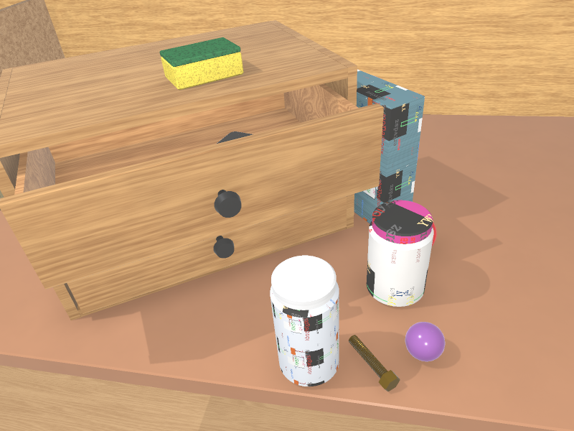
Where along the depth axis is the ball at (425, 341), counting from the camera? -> Approximately 48.4 cm
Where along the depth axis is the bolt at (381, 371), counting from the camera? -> Approximately 48.5 cm
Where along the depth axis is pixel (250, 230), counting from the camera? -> Approximately 61.7 cm
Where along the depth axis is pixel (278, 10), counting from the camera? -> Approximately 272.3 cm
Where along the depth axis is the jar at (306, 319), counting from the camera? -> Approximately 42.1 cm
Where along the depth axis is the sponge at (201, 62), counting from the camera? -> Approximately 52.9 cm
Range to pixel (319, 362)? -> Approximately 46.4 cm
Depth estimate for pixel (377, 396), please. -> Approximately 47.8 cm
